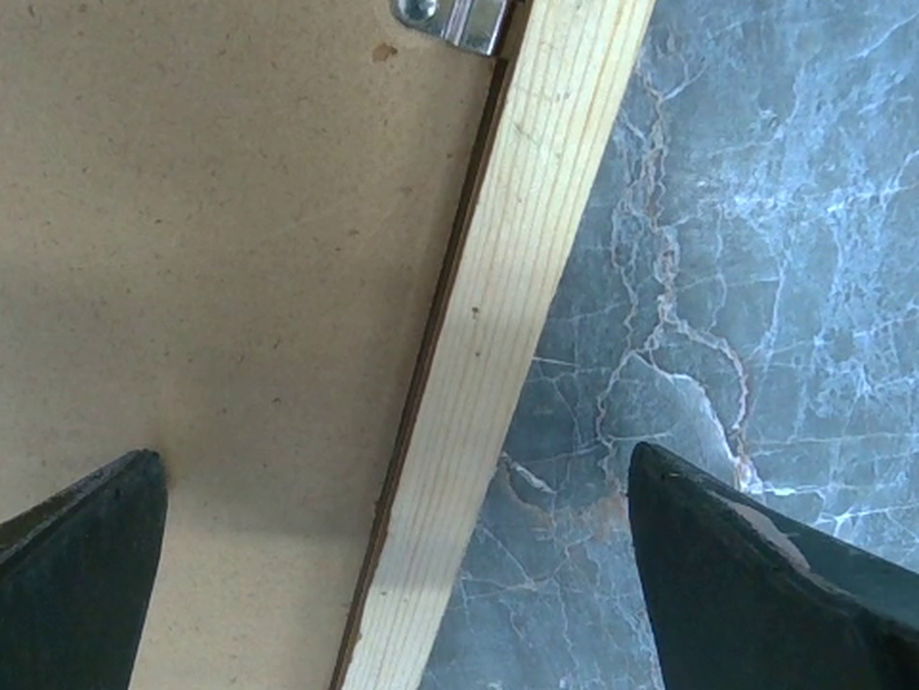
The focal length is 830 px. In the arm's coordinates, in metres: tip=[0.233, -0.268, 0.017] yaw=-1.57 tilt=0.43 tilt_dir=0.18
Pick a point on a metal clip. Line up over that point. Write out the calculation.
Metal clip: at (444, 8)
Spot straight below the gripper: (393, 466)
Error right in the picture ≈ 0.008 m
Error up in the picture ≈ 0.077 m
Picture right, in the arm's axes = (cos(yaw), sin(yaw)) = (cos(-1.57), sin(-1.57)) = (0.001, -1.000)
Picture up, in the arm's axes = (-sin(yaw), cos(yaw)) = (1.000, 0.001)
Move = error right · picture right + error up · picture up = 0.008 · (0.001, -1.000) + 0.077 · (1.000, 0.001) = (0.077, -0.008) m
New position = tip + move = (0.233, -0.268) + (0.077, -0.008) = (0.310, -0.276) m
Distance to move = √(0.077² + (-0.008)²) = 0.077 m
Lined up before moving (within 0.02 m)? 0.077 ≥ 0.02, so no
